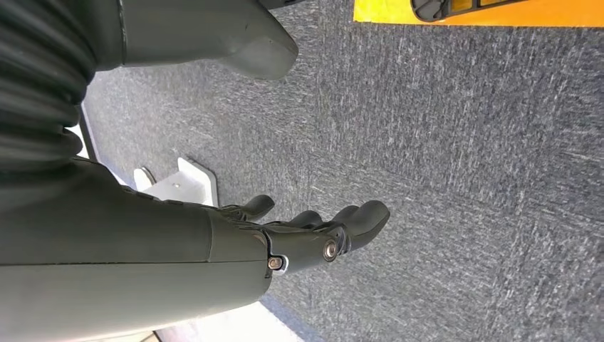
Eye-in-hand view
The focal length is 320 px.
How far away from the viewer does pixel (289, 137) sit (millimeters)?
That's 507 millimeters.

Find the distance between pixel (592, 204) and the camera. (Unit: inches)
I'd say 11.1 inches.

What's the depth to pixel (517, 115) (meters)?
0.301 meters.

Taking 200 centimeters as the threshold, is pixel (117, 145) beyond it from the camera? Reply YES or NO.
NO.

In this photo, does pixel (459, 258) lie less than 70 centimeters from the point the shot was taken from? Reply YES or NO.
YES.

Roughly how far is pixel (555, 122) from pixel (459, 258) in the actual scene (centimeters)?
roughly 17.8 centimeters

